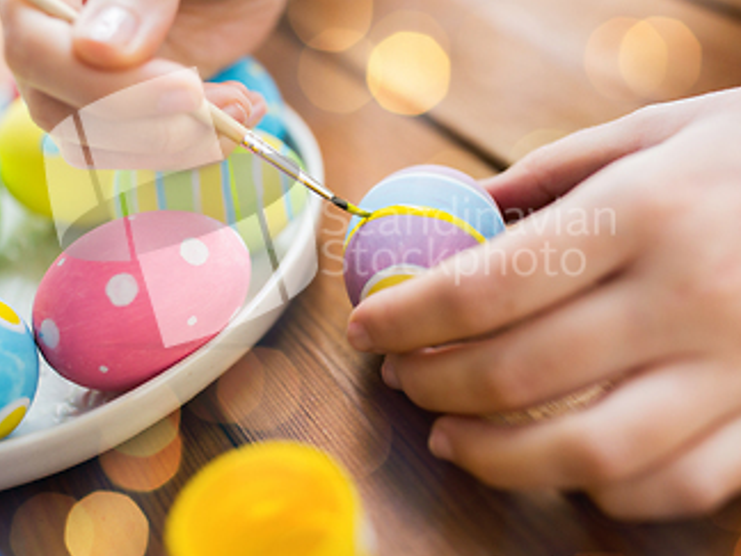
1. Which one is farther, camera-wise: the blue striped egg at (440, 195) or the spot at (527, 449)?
The blue striped egg at (440, 195) is further away.
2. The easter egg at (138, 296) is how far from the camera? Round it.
About 22 cm.
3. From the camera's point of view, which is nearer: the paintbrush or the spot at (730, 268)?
The spot at (730, 268).
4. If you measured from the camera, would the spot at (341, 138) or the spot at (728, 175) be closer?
That would be the spot at (728, 175).
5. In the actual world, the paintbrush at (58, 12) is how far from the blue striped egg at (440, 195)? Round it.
My estimate is 11 cm.
